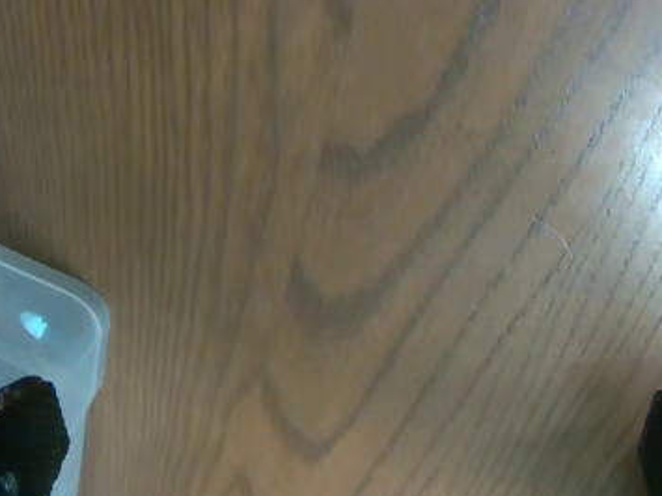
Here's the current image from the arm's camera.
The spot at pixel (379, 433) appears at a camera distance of 11.8 inches.
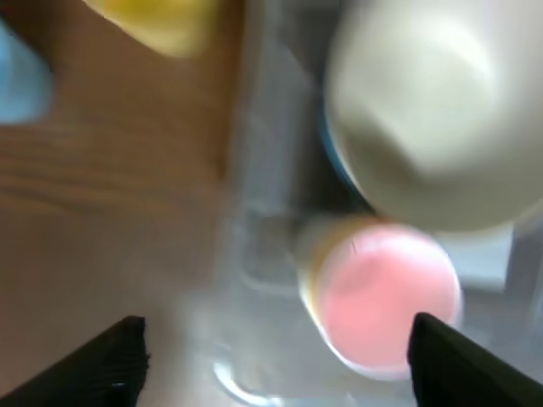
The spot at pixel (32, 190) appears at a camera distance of 11.1 inches.
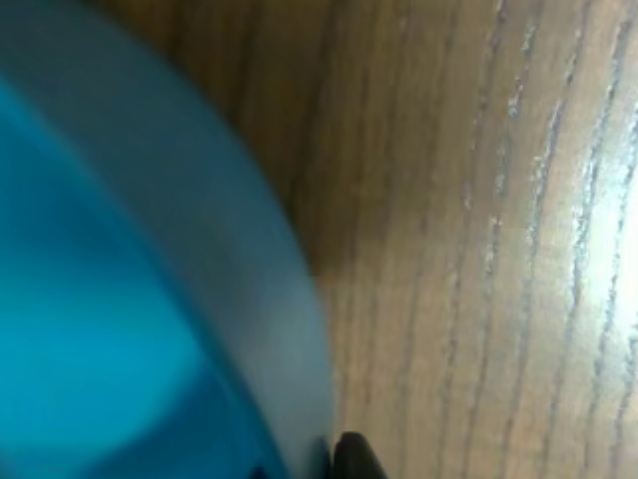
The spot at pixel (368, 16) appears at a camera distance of 4.1 inches.
